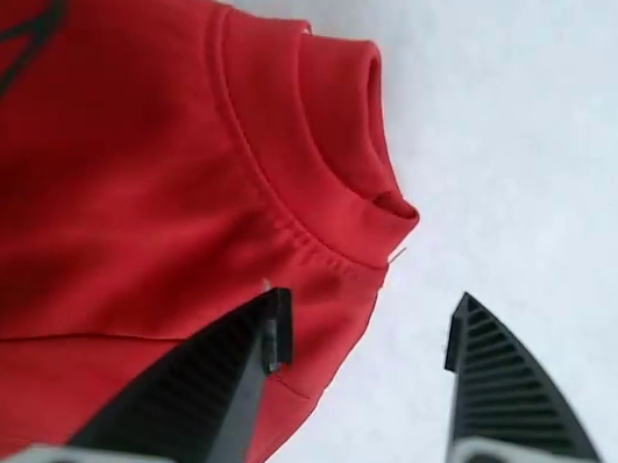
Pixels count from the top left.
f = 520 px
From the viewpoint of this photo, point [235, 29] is 135 mm away.
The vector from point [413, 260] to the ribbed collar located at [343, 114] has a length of 58 mm.
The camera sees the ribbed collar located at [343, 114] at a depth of 136 mm.
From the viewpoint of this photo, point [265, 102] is 137 mm away.
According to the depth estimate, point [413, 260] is 170 mm from the camera.
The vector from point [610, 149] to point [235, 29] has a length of 112 mm.
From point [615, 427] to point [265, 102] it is 177 mm.
